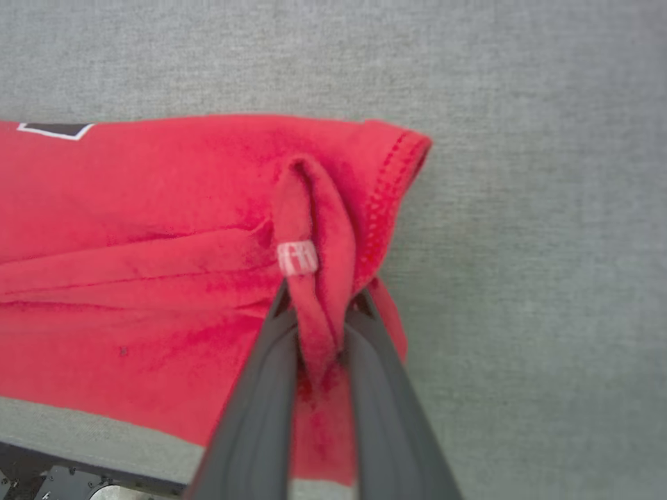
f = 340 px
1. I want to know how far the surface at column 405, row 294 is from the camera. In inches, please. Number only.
5.0
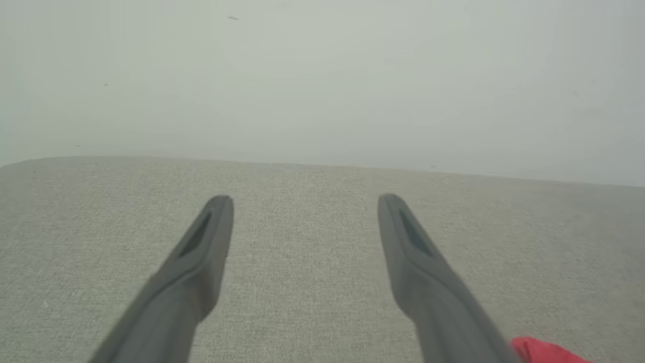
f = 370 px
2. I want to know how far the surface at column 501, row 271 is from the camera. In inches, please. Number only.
12.9
